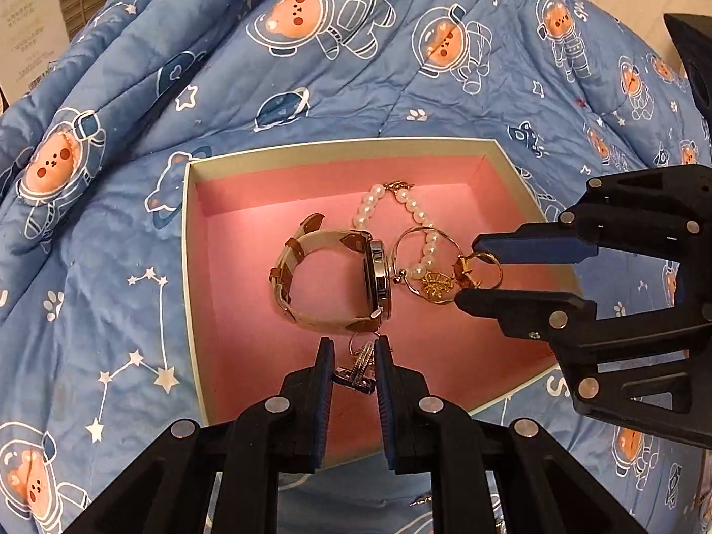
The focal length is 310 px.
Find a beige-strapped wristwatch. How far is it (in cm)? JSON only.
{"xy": [310, 238], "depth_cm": 16.8}
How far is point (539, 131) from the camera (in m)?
0.299
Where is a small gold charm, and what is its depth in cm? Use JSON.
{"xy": [437, 284], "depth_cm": 18.3}
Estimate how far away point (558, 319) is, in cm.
9.1
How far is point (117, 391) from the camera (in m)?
0.116
